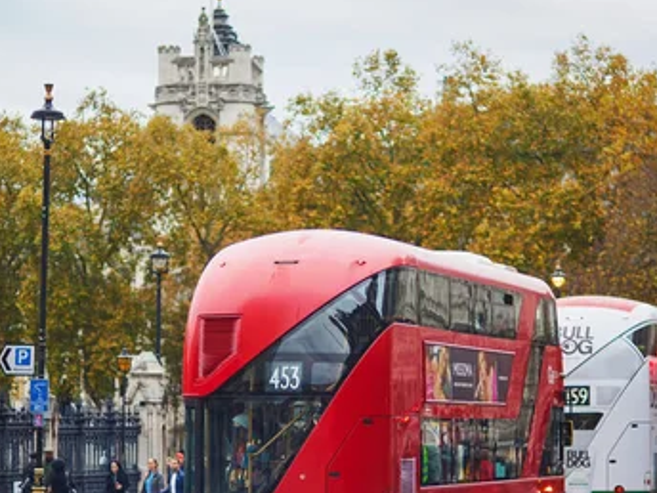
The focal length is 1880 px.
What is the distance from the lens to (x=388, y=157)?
71373 mm

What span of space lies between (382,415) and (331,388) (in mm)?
633

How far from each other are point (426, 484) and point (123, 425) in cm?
1989

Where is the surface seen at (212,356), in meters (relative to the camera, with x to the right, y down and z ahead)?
(-1.28, 1.22, 20.81)

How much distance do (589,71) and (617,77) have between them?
4.52ft

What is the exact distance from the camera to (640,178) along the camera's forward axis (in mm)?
64379

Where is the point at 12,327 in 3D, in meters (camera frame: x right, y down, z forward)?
(-12.98, 3.33, 76.97)

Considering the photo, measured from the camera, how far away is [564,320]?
31454 mm

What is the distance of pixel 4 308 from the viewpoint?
77.1m

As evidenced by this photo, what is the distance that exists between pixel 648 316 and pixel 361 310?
11760mm

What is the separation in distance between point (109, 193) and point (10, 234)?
14.6 ft

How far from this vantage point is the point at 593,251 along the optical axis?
225 feet

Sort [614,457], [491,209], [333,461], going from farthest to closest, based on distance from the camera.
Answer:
[491,209] > [614,457] > [333,461]

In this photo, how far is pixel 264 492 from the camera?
20543mm

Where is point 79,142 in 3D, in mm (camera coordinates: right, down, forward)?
(-10328, -4314, 77735)

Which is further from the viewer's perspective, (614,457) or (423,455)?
(614,457)

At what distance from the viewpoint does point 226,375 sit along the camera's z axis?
2071cm

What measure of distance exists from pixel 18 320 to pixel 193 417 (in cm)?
5739

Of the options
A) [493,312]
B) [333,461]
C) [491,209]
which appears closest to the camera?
[333,461]

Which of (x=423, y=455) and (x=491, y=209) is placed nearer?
(x=423, y=455)

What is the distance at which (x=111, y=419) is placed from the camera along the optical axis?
40.4 meters

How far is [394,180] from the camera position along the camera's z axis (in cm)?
6943

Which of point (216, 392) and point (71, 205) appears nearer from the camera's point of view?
point (216, 392)
